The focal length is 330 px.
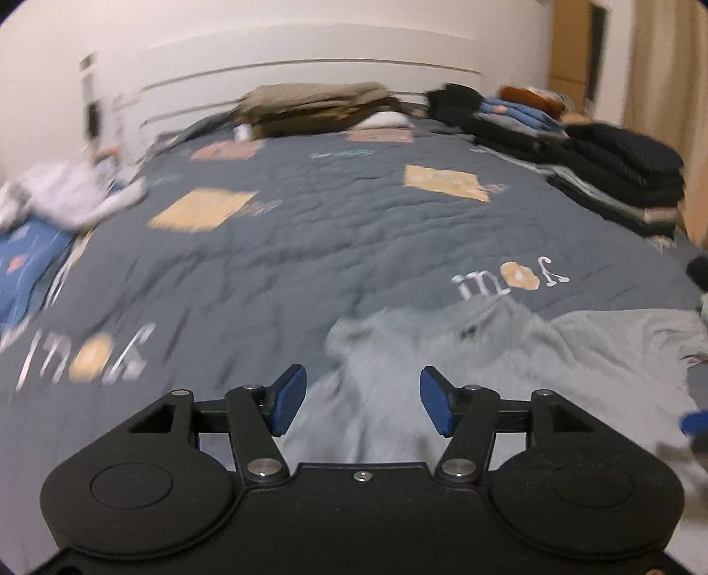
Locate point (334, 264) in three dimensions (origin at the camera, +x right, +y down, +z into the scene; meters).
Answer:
(-0.038, -0.035, 0.433)

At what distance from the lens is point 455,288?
40.0 centimetres

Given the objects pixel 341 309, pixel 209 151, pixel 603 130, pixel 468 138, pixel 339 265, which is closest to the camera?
pixel 341 309

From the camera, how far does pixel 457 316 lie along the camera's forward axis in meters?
0.357

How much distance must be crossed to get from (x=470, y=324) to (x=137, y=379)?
35.5 centimetres

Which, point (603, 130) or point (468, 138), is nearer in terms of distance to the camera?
point (603, 130)

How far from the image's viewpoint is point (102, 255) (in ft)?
1.475

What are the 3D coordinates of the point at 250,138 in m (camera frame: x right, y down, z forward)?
(-0.413, -0.558, 1.070)

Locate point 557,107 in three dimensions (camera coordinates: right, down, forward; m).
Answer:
(0.659, -0.625, 0.851)

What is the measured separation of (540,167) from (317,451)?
0.987 meters

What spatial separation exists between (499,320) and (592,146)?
0.638 metres

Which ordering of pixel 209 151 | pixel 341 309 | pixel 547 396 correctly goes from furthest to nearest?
pixel 209 151
pixel 341 309
pixel 547 396

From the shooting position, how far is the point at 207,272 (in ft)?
1.344

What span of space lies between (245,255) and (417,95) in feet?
4.709

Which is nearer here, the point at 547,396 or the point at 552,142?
the point at 547,396

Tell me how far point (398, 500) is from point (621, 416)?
0.311m

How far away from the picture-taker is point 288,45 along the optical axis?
114.9 cm

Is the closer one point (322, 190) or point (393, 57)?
point (322, 190)

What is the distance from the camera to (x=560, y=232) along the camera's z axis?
1.813ft

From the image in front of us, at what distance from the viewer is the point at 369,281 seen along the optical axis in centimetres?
40.5

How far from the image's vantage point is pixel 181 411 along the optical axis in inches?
2.98

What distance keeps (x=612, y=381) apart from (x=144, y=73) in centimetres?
184.3

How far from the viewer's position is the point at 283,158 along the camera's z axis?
2.823ft
